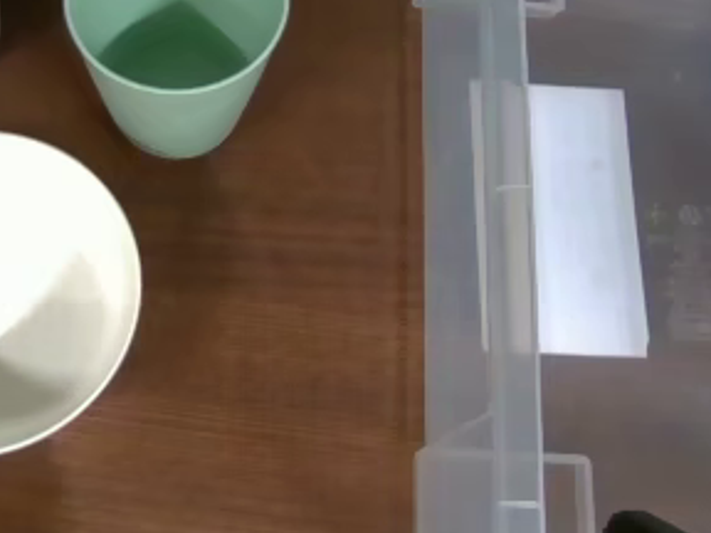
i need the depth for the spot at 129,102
10.9 inches

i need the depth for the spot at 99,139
13.4 inches

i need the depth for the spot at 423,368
13.6 inches

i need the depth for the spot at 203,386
12.7 inches

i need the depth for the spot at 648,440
14.1 inches

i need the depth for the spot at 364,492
12.8 inches

